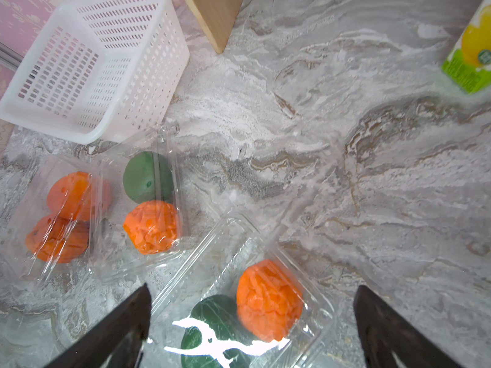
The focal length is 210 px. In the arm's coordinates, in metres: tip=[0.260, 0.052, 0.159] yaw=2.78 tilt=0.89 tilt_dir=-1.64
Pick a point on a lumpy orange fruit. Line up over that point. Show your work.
Lumpy orange fruit: at (268, 294)
Where the gripper would land: (290, 282)
Error right in the picture ≈ -0.019 m
Error up in the picture ≈ -0.009 m
Picture right, in the arm's axes = (cos(yaw), sin(yaw)) = (cos(2.78), sin(2.78)) = (-0.935, 0.354)
Picture up, in the arm's axes = (-sin(yaw), cos(yaw)) = (-0.354, -0.935)
Move = error right × picture right + error up × picture up = -0.019 × (-0.935, 0.354) + (-0.009) × (-0.354, -0.935) = (0.021, 0.002) m
Target = tip + move = (0.260, 0.052) + (0.021, 0.002) = (0.281, 0.054) m
Distance to move = √(0.021² + 0.002²) = 0.021 m
Lined up before the move (within 0.02 m)? 0.021 ≥ 0.02, so no
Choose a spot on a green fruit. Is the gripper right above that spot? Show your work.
Green fruit: at (143, 188)
Where the gripper would land: (290, 282)
Error right in the picture ≈ -0.184 m
Error up in the picture ≈ 0.102 m
Picture right, in the arm's axes = (cos(yaw), sin(yaw)) = (cos(2.78), sin(2.78)) = (-0.935, 0.354)
Picture up, in the arm's axes = (-sin(yaw), cos(yaw)) = (-0.354, -0.935)
Move = error right × picture right + error up × picture up = -0.184 × (-0.935, 0.354) + 0.102 × (-0.354, -0.935) = (0.136, -0.161) m
Target = tip + move = (0.260, 0.052) + (0.136, -0.161) = (0.396, -0.109) m
Distance to move = √(0.136² + (-0.161)²) = 0.211 m
Lined up (within 0.02 m)? 0.211 ≥ 0.02, so no
